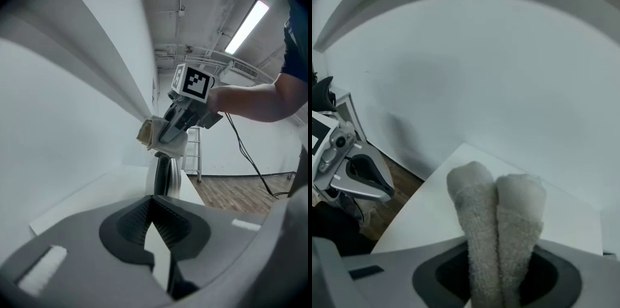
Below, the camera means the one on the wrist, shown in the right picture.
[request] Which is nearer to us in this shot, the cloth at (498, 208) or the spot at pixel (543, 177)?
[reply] The cloth at (498, 208).
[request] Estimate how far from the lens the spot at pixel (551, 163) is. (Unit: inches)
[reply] Roughly 15.3 in.
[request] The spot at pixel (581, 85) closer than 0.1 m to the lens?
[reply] No.
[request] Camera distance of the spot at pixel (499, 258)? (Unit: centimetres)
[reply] Roughly 5.6 cm.
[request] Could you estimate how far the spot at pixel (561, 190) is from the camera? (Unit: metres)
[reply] Roughly 0.415 m.
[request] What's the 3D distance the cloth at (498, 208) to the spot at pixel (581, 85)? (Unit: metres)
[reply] Roughly 0.381 m.
